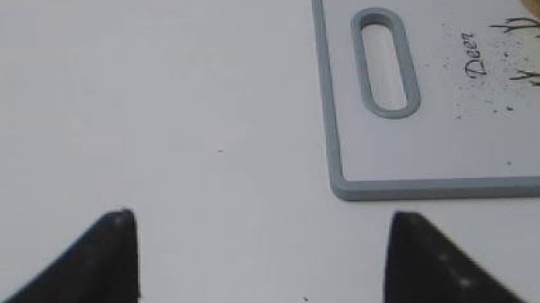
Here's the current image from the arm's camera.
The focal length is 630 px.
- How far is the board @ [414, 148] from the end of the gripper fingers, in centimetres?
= 31.6
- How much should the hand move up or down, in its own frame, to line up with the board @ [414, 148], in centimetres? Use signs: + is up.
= -11.0
